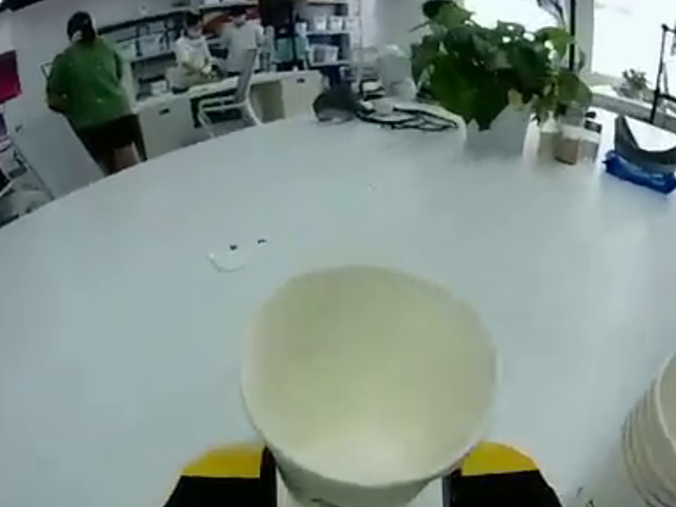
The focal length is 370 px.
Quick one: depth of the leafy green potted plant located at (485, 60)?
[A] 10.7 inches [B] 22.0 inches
B

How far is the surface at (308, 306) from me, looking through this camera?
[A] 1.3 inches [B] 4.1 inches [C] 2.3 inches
B

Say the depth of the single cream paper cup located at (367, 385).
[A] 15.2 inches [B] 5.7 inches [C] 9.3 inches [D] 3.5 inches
D

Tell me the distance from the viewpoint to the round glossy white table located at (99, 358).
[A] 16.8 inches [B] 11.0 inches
B

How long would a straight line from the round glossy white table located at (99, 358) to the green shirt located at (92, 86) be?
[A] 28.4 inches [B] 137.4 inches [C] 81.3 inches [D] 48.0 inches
C

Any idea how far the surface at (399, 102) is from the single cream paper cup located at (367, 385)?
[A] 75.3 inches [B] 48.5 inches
B

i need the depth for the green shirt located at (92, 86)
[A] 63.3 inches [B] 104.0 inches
A

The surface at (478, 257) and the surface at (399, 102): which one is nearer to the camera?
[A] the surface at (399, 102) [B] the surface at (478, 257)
B

